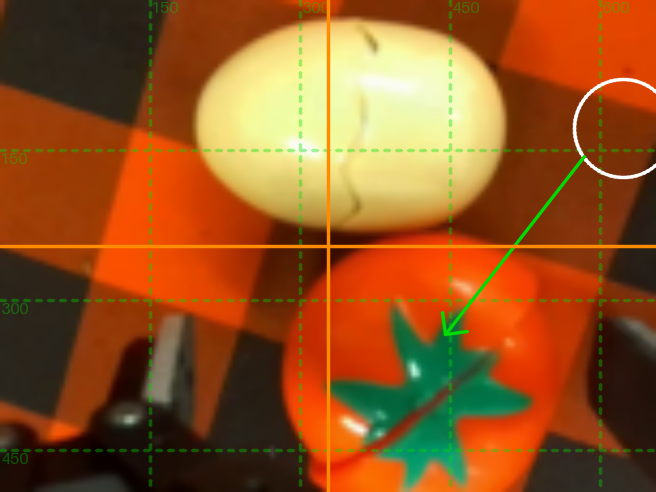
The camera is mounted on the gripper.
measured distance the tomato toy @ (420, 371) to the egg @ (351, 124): 2 inches
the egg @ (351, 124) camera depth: 6 inches
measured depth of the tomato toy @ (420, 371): 6 inches
